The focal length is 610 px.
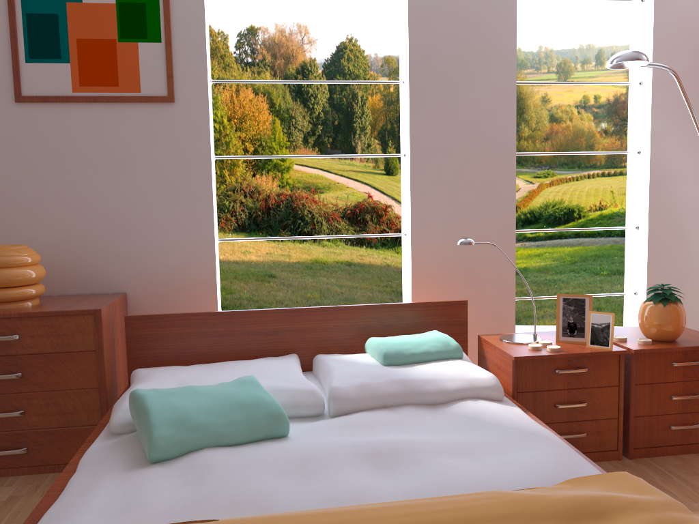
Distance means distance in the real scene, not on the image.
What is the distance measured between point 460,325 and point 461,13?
4.62 ft

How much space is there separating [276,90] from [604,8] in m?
2.57

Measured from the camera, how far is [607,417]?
7.45 ft

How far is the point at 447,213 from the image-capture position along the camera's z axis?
9.28 feet

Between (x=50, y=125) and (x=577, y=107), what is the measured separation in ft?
12.4

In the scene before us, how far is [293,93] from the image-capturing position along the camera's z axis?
4715mm

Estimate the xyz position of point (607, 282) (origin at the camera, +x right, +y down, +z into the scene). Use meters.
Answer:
(2.04, 0.16, 4.79)

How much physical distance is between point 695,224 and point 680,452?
1.23 m

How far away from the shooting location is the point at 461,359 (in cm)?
225

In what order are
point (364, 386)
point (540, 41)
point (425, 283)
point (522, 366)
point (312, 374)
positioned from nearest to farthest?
point (364, 386) → point (522, 366) → point (312, 374) → point (425, 283) → point (540, 41)

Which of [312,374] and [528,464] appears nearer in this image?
[528,464]

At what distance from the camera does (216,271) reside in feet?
8.87

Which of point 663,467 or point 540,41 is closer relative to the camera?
point 663,467

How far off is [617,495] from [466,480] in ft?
1.10

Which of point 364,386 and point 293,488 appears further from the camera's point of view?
point 364,386

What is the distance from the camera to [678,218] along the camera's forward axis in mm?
2991

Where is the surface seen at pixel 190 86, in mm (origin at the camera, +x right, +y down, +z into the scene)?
(-689, -759, 2615)

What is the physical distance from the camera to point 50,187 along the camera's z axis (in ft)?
8.45

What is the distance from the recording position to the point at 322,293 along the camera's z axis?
490cm

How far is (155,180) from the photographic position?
2.63 meters

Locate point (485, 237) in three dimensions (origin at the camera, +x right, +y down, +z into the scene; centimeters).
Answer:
(64, -12, 286)

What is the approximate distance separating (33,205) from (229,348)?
1.04 m

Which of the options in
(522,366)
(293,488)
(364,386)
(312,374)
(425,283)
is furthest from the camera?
(425,283)
